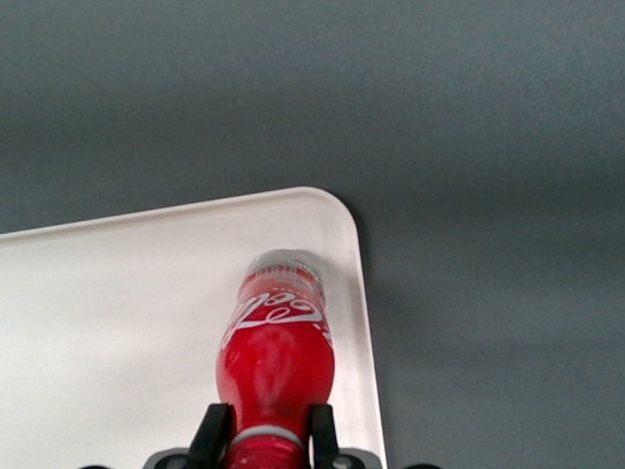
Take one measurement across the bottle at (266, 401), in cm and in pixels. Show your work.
Real span ≈ 3.6 cm
Edges: (222, 401), (325, 401)
Span in pixels = 325 − 222 = 103 px
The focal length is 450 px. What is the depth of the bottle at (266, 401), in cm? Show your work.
Depth = focal length × real span ÷ span in pixels = 450 × 3.6 ÷ 103 = 15.7 cm
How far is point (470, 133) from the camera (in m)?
0.276
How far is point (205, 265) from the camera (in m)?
0.298
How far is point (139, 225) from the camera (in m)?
0.298
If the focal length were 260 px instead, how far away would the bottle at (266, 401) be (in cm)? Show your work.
Depth = focal length × real span ÷ span in pixels = 260 × 3.6 ÷ 103 = 9.1 cm
